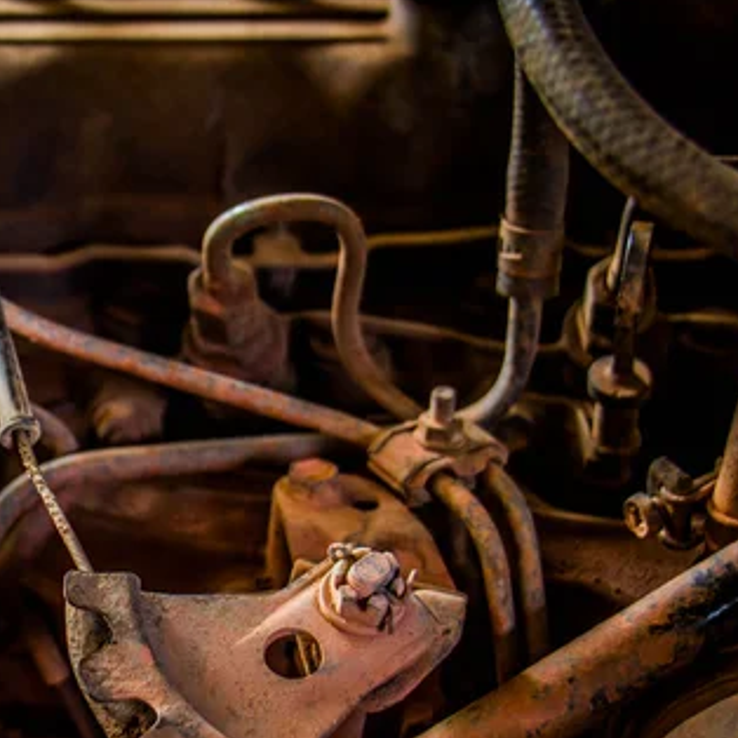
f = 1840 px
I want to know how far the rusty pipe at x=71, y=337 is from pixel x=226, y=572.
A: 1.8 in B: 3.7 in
B
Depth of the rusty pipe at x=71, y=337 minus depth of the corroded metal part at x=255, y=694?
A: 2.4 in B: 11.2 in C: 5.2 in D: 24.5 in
C
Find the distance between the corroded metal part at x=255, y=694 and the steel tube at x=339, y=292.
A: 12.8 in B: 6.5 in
B
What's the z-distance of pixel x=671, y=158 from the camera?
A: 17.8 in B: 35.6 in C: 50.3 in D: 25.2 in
A
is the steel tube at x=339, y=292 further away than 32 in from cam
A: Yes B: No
B
